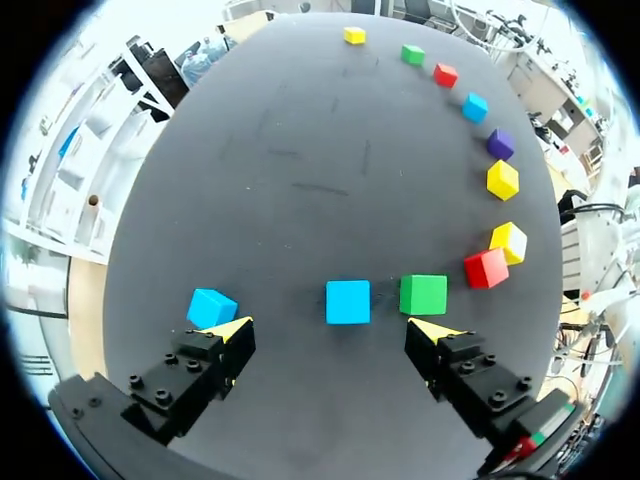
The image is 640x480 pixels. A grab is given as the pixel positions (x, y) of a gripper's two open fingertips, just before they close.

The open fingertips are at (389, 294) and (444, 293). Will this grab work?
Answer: Yes

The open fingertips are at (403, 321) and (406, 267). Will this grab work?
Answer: Yes

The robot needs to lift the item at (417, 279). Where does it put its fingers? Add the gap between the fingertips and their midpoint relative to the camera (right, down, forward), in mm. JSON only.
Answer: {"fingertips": [[380, 285], [452, 300]], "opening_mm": 70, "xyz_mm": [75, 42, 162]}

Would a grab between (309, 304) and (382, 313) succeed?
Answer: Yes

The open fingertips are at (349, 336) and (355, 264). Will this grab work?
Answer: Yes

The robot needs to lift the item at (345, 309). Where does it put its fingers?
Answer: [[314, 300], [379, 299]]

